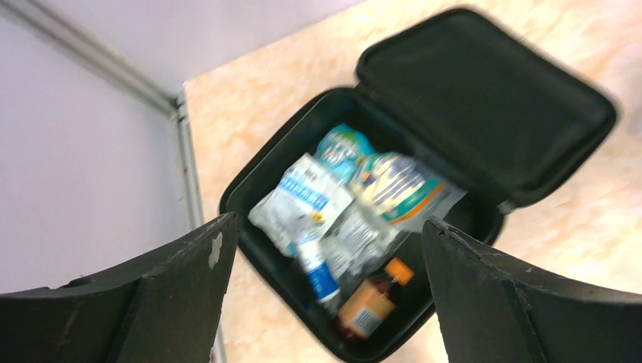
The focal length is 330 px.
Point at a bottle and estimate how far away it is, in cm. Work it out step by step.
Position in the image: (366, 309)
Edge pixels: (343, 335), (405, 265)
Size in the image = √((405 - 343)² + (335 - 265)²) = 94 px
Physical size ≈ 10.1 cm
Depth = focal length × physical size / size in the image = 330 × 10.1 / 94 = 35.5 cm
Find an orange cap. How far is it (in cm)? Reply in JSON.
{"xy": [397, 270], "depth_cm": 35.9}
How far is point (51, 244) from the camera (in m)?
0.33
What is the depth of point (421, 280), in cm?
37.3
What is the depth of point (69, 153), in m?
0.38
